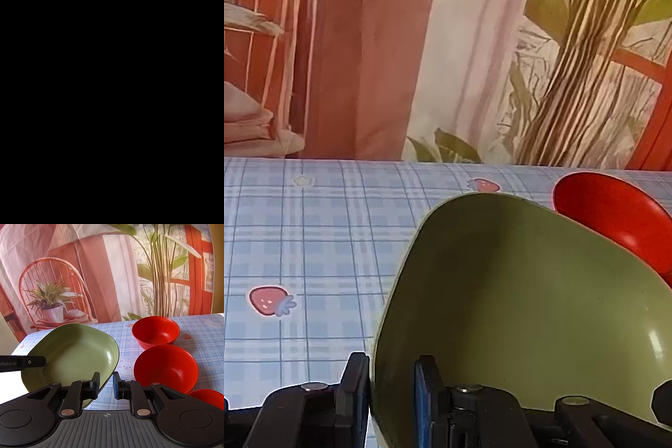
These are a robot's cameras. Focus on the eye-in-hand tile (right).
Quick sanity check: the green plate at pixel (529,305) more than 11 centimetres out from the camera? yes
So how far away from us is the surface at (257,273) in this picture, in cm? about 31.8 centimetres
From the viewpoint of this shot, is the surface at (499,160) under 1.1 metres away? yes
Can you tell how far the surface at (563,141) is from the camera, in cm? about 59.1 centimetres
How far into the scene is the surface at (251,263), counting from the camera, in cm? about 32.3 centimetres
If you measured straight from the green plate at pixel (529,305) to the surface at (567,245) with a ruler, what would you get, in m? about 0.035 metres
